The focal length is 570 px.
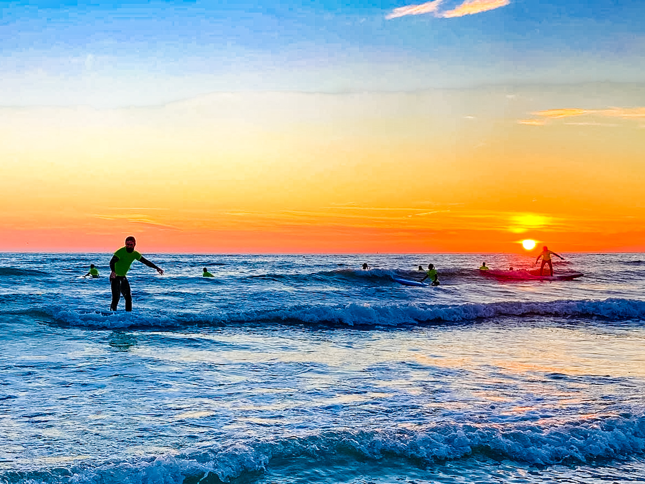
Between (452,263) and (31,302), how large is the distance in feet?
186

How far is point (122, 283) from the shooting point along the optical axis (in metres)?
14.7

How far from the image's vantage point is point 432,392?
716 centimetres

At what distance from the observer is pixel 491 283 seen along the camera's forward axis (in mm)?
36231

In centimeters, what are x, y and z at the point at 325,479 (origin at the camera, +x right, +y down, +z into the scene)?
(2, 190, 455)

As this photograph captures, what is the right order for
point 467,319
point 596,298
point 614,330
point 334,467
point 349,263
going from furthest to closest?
point 349,263
point 596,298
point 467,319
point 614,330
point 334,467

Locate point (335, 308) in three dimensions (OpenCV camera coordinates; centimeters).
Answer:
(37, 196, 1675)

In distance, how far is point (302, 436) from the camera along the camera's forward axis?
532 centimetres

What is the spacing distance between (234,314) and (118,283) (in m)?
3.34

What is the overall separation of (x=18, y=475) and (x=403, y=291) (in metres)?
25.4

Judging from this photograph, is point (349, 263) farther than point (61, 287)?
Yes

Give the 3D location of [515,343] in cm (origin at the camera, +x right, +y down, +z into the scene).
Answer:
(408, 215, 1200)

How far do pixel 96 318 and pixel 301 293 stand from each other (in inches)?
533

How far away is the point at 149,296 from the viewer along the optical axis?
2338cm

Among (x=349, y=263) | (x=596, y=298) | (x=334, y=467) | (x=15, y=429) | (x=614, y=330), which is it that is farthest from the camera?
(x=349, y=263)

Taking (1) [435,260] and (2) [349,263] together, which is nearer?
(2) [349,263]

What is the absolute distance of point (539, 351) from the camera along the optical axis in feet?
35.4

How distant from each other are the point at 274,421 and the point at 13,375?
4549 mm

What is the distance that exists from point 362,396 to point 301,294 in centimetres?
1944

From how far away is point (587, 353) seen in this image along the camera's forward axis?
1049cm

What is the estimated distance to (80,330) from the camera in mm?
13385

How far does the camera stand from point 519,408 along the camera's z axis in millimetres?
6415

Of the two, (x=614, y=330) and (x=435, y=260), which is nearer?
(x=614, y=330)
